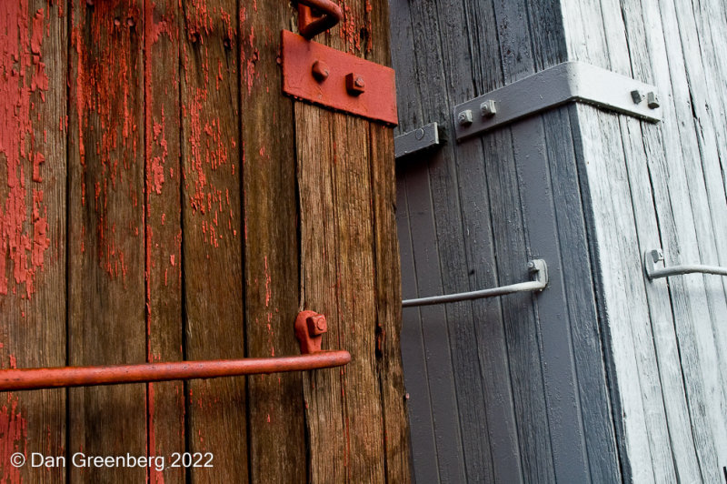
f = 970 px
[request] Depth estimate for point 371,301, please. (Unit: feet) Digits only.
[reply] 4.6
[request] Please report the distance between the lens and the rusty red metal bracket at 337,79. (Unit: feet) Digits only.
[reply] 4.7
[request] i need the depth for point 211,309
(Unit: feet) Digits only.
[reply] 4.2
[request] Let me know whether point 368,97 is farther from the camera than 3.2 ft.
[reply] Yep.
